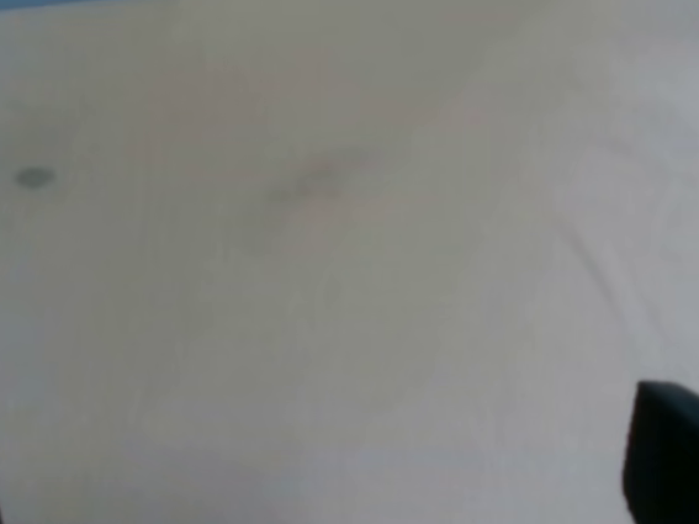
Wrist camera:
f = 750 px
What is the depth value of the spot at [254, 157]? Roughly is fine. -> Depth: 20 in.
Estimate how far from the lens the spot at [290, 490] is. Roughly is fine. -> The depth is 15 in.
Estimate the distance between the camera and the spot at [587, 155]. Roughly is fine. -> Somewhere near 19 in.
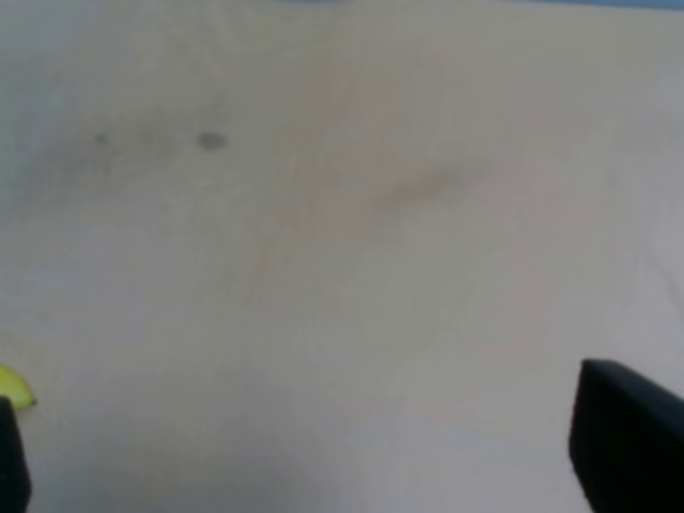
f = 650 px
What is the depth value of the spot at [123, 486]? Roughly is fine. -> Depth: 14 in.
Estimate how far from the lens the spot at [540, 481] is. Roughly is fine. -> The depth is 14 in.
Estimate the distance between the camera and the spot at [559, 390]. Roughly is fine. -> Somewhere near 15 in.
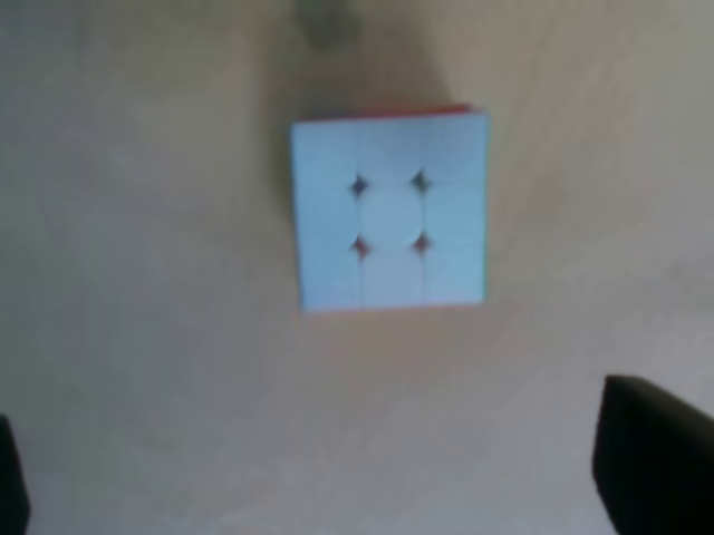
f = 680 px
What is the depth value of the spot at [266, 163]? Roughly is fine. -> Depth: 10 in.
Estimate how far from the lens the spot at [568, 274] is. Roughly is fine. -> The depth is 11 in.
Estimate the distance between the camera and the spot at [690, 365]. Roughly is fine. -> Somewhere near 11 in.
